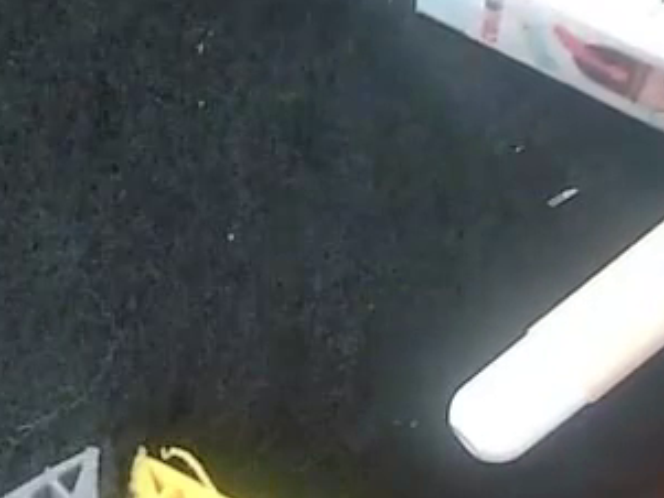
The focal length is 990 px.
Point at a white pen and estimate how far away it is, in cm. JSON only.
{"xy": [634, 320], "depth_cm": 14.2}
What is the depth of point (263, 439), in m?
0.151
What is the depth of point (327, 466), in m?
0.149
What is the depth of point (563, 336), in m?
0.144
